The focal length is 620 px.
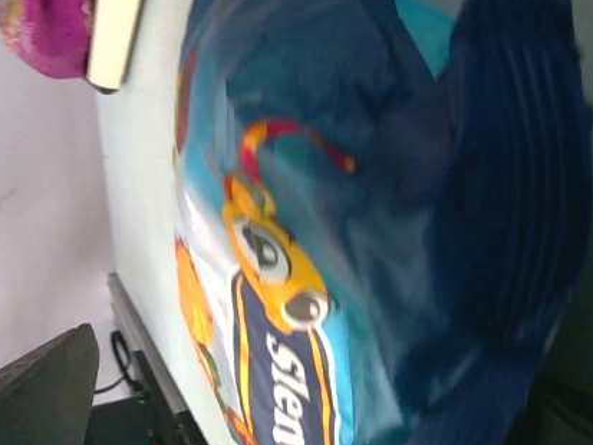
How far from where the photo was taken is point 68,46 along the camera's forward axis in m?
0.45

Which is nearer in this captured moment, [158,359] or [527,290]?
[527,290]

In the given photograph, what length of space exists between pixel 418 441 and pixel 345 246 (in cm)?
3.3

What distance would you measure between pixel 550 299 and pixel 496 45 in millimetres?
38

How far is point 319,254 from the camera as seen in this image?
10.7 centimetres

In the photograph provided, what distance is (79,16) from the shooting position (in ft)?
1.41

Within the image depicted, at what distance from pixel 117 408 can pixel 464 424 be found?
0.50 metres

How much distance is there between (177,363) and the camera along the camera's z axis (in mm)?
482

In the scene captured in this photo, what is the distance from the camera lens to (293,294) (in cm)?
11.6

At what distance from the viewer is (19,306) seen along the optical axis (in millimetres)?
793

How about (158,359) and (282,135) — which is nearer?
(282,135)

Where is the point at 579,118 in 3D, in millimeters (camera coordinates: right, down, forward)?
(40, -15, 90)

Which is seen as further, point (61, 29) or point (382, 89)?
point (61, 29)

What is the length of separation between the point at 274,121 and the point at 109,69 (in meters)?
0.39

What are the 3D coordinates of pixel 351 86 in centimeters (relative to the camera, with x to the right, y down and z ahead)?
(0.9, -2.3, 10.9)

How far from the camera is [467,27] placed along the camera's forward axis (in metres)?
0.09

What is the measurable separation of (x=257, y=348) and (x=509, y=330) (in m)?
0.06

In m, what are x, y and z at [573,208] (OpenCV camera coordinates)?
(0.040, -0.002, 0.092)

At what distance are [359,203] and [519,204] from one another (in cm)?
2.4

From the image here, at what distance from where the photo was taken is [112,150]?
629 mm

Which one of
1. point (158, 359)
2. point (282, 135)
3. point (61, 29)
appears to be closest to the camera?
point (282, 135)

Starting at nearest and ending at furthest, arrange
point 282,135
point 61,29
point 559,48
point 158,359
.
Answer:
1. point 559,48
2. point 282,135
3. point 61,29
4. point 158,359

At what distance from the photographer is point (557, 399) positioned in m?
0.10
